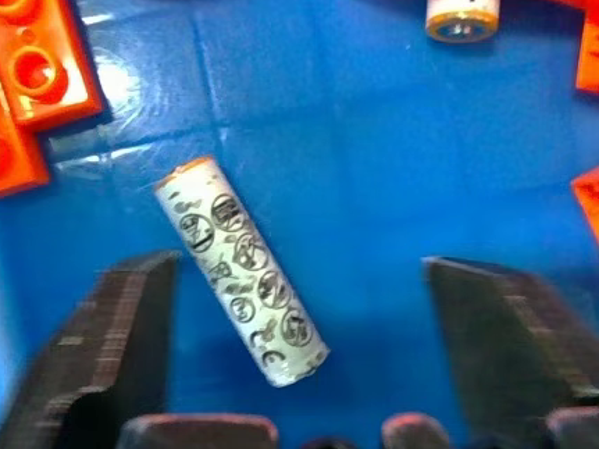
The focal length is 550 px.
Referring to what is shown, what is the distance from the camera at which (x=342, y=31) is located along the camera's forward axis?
0.404ft

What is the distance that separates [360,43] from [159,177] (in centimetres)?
5.3

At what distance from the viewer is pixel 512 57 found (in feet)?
0.409

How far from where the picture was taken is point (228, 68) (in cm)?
12.2

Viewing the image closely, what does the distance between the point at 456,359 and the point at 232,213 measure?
0.053 metres

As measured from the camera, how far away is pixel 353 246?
124 millimetres

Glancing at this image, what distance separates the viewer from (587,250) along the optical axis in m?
0.126

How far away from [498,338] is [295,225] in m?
0.053

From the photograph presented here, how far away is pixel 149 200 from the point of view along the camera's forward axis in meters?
0.119

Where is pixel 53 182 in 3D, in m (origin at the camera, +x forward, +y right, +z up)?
(0.114, -0.052, 0.009)

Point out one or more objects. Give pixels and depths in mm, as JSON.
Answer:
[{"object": "battery", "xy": [238, 273], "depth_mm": 112}]

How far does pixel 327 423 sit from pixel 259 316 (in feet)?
0.102

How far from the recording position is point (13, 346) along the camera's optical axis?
0.108 metres

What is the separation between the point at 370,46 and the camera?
0.124 m

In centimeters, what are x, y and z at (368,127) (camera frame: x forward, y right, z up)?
(12.4, 1.5, 2.1)
